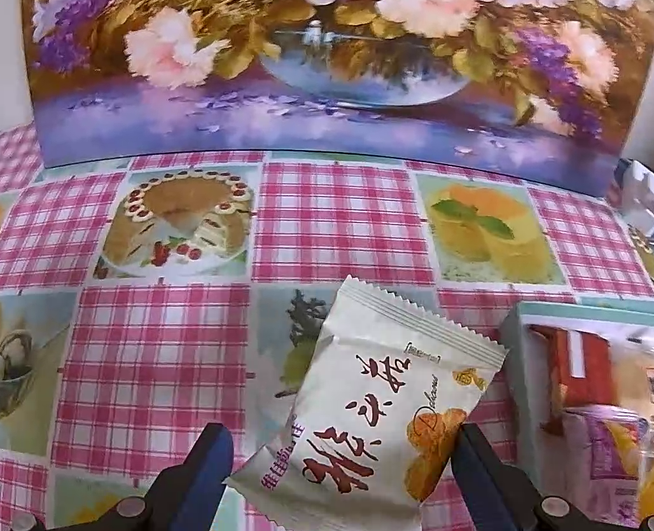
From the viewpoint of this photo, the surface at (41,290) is 23.5 cm away.
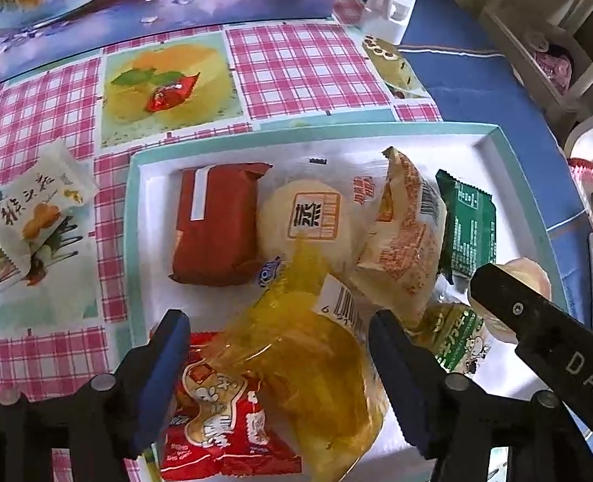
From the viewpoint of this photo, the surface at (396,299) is 16.5 cm away.
